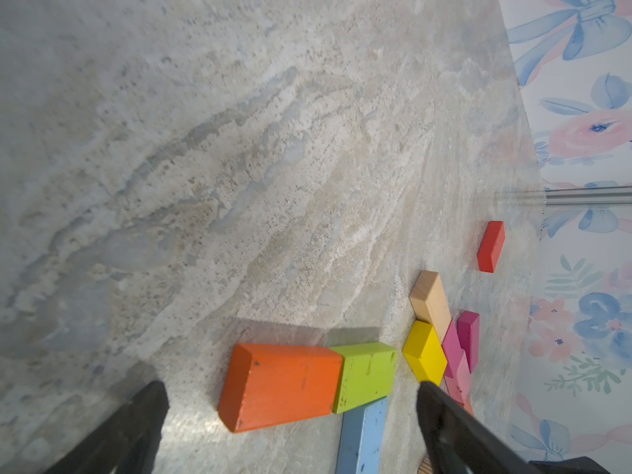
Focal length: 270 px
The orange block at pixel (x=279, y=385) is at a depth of 111 millimetres.
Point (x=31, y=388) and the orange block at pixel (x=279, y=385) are 80 millimetres apart.
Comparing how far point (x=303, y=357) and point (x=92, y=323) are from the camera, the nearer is point (x=92, y=323).
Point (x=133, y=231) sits 81 millimetres from the camera.
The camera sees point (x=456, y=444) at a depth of 75 millimetres.
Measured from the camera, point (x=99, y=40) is 72 millimetres away.
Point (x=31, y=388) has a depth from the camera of 66 millimetres.
